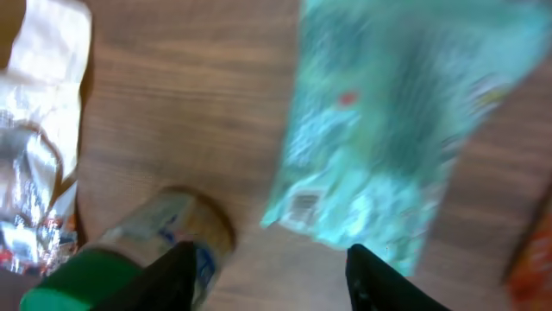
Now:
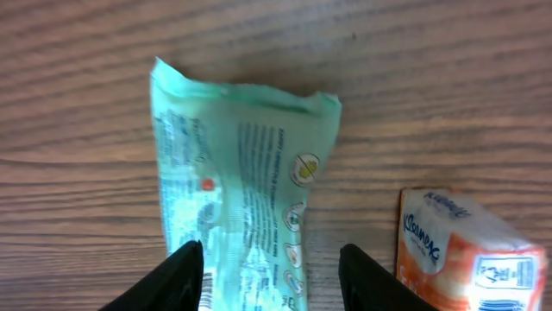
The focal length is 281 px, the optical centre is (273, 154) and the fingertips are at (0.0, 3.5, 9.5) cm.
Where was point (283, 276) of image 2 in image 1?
[400, 215]
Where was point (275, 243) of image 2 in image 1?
[407, 177]
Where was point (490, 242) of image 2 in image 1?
out of view
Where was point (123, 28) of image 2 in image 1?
out of view
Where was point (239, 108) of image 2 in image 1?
[420, 13]
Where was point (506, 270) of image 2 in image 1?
out of view
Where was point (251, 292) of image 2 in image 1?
[356, 223]
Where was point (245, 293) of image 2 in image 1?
[351, 221]
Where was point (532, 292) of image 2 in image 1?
out of view
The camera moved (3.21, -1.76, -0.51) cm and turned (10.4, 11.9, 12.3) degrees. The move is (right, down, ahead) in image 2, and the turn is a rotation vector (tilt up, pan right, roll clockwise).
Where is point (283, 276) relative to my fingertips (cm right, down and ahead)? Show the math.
Same point in image 1: (400, 215)
Lens distortion: small
Corrected for the turn = (400, 215) rotated by (-10.4, -11.9, -12.3) degrees = (354, 242)
Shift in x = 354 − 283 = 71 px
Pixels from centre = 354 − 273 = 81 px
Depth = (focal length × move right − pixels from centre × move ahead) / shift = (281 × 3.21 − 81 × (-0.51)) / 71 = (902.01 − (-41.31)) / 71 = 943.32 / 71 = 13.3 cm
Right of the camera = (x − centre x) × depth / focal length = (283 − 273) × 13.3 / 281 = 0.5 cm
Down from the camera = (y − centre y) × depth / focal length = (276 − 154) × 13.3 / 281 = 5.8 cm
Offset = (right, down, depth) − fingertips = (0.5, 5.8, 13.3) − (0.0, 3.5, 9.5) = (0.5, 2.3, 3.8) cm
Would closing now pinch that exact spot? no
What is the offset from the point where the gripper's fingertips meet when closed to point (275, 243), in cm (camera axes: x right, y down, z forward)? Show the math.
Same point in image 1: (407, 177)
Lens distortion: small
Corrected for the turn = (407, 177) rotated by (-10.4, -11.9, -12.3) degrees = (350, 204)
Shift in x = 350 − 275 = 75 px
Pixels from centre = 350 − 273 = 77 px
Depth = (focal length × move right − pixels from centre × move ahead) / shift = (281 × 3.21 − 77 × (-0.51)) / 75 = (902.01 − (-39.27)) / 75 = 941.28 / 75 = 12.6 cm
Right of the camera = (x − centre x) × depth / focal length = (275 − 273) × 12.6 / 281 = 0.1 cm
Down from the camera = (y − centre y) × depth / focal length = (243 − 154) × 12.6 / 281 = 4.0 cm
Offset = (right, down, depth) − fingertips = (0.1, 4.0, 12.6) − (0.0, 3.5, 9.5) = (0.1, 0.5, 3.1) cm
Would closing now pinch that exact spot? no
